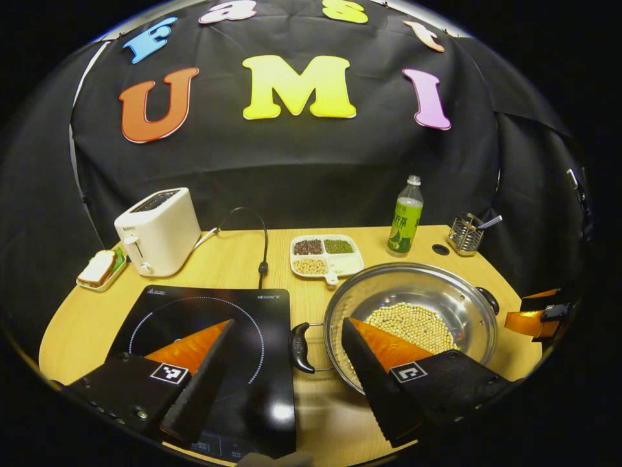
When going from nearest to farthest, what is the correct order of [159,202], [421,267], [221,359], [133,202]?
[221,359] → [421,267] → [159,202] → [133,202]

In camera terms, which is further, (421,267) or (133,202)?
(133,202)

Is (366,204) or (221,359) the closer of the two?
(221,359)

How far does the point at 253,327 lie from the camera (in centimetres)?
23.4

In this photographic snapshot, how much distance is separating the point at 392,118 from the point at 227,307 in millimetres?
721

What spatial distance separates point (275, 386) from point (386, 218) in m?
0.680

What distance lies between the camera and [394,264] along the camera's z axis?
32.5 centimetres

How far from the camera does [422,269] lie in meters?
0.315

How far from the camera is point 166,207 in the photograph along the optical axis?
34.2 cm

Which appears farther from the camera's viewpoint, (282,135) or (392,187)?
(392,187)

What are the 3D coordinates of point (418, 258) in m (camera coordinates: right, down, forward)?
(0.253, 0.065, 0.438)

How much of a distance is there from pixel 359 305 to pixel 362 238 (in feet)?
0.875

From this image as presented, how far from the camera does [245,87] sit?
42.4 cm

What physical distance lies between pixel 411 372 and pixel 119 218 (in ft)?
1.628

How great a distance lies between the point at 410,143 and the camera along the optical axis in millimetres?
586

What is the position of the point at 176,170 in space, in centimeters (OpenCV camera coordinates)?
(-39.7, -21.9, 49.8)

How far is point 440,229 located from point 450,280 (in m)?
0.356

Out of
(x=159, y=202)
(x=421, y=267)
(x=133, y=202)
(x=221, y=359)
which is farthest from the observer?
(x=133, y=202)

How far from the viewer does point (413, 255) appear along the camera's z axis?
448 mm

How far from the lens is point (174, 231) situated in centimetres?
37.4

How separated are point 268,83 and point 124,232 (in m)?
0.560

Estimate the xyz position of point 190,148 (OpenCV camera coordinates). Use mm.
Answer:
(-340, -282, 479)

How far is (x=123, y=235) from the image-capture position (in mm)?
279
